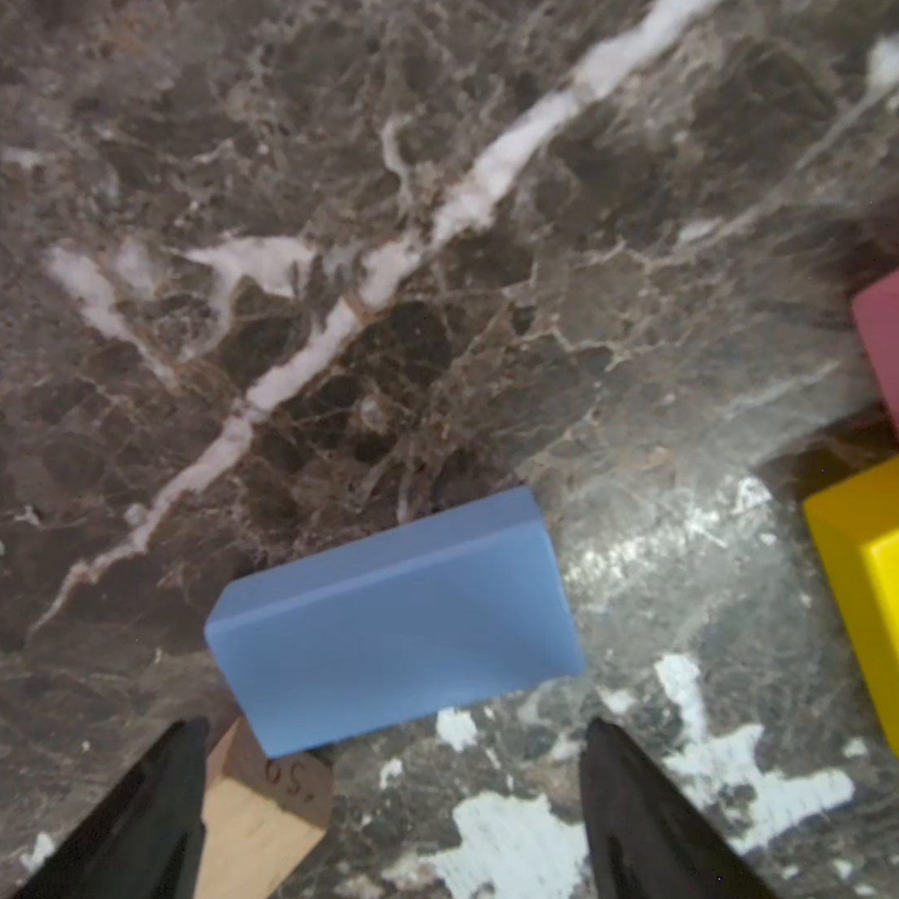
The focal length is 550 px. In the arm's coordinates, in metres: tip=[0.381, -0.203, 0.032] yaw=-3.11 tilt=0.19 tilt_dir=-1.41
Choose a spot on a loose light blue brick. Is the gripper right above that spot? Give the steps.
Loose light blue brick: at (391, 625)
Spot straight below the gripper: (394, 736)
Offset right in the picture ≈ 0.000 m
Offset up in the picture ≈ 0.022 m
Picture right, in the arm's axes = (cos(yaw), sin(yaw)) = (cos(-3.11), sin(-3.11)) = (-1.000, -0.032)
Picture up, in the arm's axes = (-sin(yaw), cos(yaw)) = (0.032, -1.000)
Move = offset right * picture right + offset up * picture up = 0.000 * (-1.000, -0.032) + 0.022 * (0.032, -1.000) = (0.001, -0.022) m
Goal = tip + move = (0.381, -0.203) + (0.001, -0.022) = (0.382, -0.225) m
Distance to move = sqrt(0.001^2 + (-0.022)^2) = 0.022 m
Lined up (within 0.02 m)? 0.022 >= 0.02, so no
